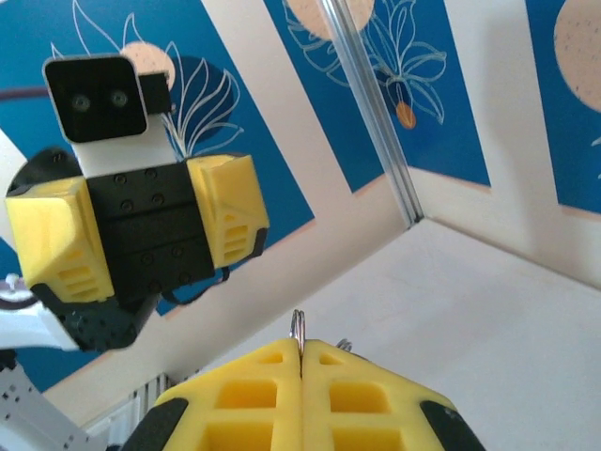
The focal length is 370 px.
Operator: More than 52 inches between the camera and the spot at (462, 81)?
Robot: no
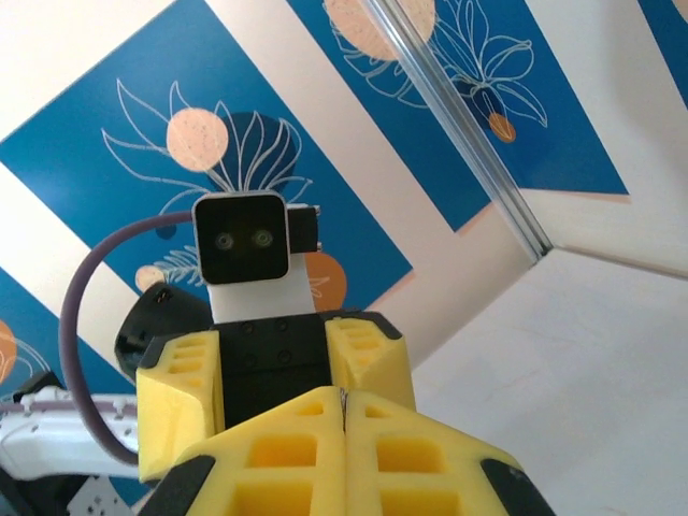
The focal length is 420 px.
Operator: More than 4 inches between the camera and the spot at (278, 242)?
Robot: yes
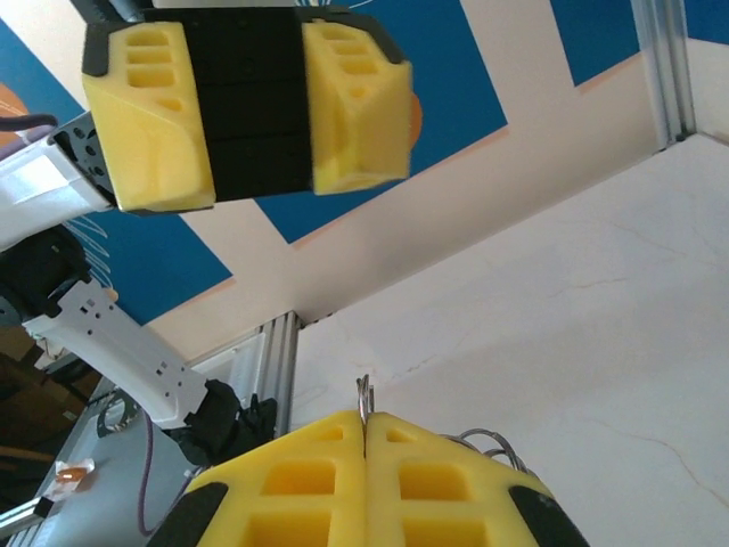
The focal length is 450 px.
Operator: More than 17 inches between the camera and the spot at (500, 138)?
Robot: yes
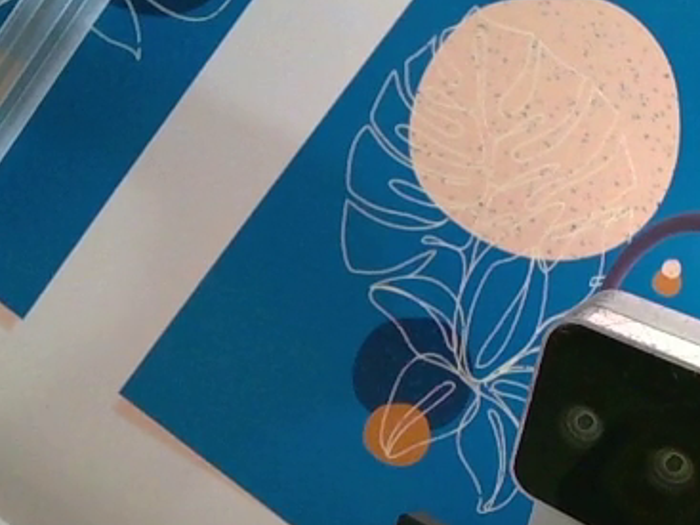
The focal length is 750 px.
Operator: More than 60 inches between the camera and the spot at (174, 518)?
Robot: no
